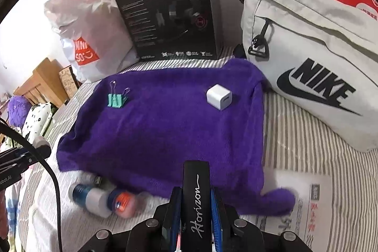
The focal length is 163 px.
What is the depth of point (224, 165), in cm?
19.9
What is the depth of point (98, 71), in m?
0.341
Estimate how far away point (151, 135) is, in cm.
24.3
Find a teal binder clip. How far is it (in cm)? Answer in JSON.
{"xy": [117, 99], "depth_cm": 28.5}
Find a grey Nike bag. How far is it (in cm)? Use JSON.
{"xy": [322, 63], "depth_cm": 14.3}
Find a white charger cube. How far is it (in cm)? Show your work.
Position in the image: (219, 97)
Edge pixels: (208, 89), (230, 104)
Size in pixels = sqrt((230 - 208)^2 + (104 - 89)^2) = 27 px
Real size ≈ 4.1 cm
Depth = focal length * real size / size in pixels = 163 * 4.1 / 27 = 24.8 cm
